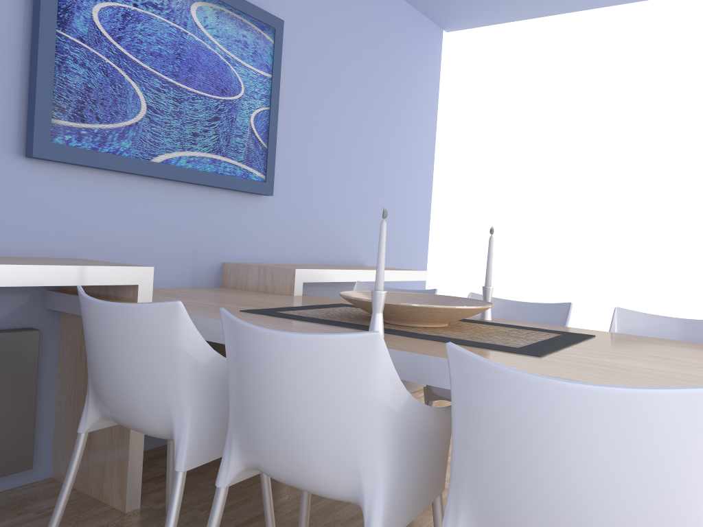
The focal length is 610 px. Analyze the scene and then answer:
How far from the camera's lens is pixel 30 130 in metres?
2.13

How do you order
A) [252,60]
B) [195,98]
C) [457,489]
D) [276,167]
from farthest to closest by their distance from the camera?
[276,167]
[252,60]
[195,98]
[457,489]

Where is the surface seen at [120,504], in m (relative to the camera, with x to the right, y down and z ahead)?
(-0.79, 0.83, 2.09)

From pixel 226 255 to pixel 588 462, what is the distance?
2.33m

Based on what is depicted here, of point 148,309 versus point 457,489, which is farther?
point 148,309

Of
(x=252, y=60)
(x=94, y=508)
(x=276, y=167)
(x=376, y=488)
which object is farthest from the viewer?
(x=276, y=167)

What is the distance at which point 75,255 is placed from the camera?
235 cm

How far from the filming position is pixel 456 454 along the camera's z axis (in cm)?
110

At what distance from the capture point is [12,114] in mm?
2118

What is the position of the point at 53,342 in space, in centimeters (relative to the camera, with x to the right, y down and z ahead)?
(-113, 30, 230)

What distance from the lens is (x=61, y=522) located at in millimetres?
1972

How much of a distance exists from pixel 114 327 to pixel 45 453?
3.58 feet

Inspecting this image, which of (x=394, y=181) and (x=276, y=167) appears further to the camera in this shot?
(x=394, y=181)

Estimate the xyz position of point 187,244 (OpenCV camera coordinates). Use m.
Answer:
(-0.75, -0.09, 2.80)

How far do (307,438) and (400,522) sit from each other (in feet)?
0.87

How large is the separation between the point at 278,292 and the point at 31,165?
1.12 meters

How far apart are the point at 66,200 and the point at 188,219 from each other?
1.95ft

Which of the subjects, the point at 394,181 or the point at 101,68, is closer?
the point at 101,68

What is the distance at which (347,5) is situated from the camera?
3.69m

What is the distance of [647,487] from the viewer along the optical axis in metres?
0.89

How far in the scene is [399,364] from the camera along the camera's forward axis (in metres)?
1.41

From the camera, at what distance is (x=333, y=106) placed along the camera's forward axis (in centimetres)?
364

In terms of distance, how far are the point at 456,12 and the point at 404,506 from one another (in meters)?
3.93
